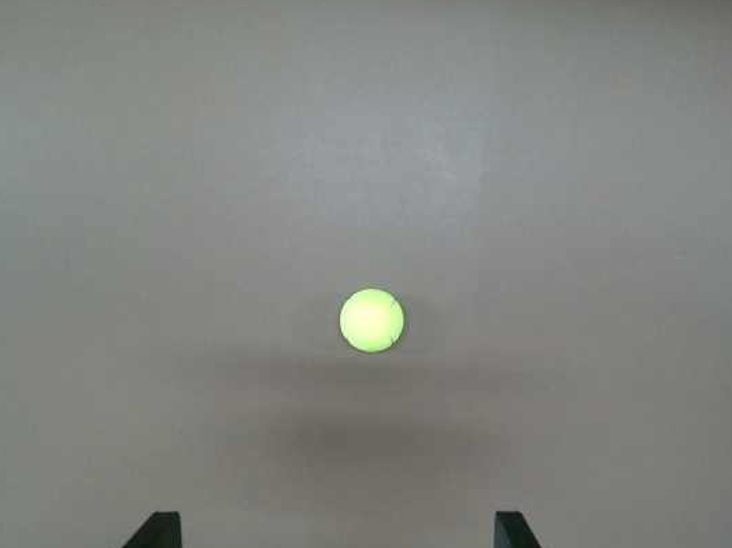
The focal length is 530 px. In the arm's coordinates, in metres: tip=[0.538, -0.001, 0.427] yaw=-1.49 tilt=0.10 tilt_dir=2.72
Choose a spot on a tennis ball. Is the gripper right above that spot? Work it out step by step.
Tennis ball: at (373, 319)
Where the gripper would land: (380, 316)
Error right in the picture ≈ -0.007 m
Error up in the picture ≈ -0.003 m
Picture right, in the arm's axes = (cos(yaw), sin(yaw)) = (cos(-1.49), sin(-1.49)) = (0.081, -0.997)
Picture up, in the arm's axes = (-sin(yaw), cos(yaw)) = (0.997, 0.081)
Move = error right · picture right + error up · picture up = -0.007 · (0.081, -0.997) + (-0.003) · (0.997, 0.081) = (-0.004, 0.007) m
New position = tip + move = (0.538, -0.001) + (-0.004, 0.007) = (0.534, 0.006) m
Distance to move = √((-0.004)² + 0.007²) = 0.008 m
Lined up (within 0.02 m)? 0.008 < 0.02, so yes
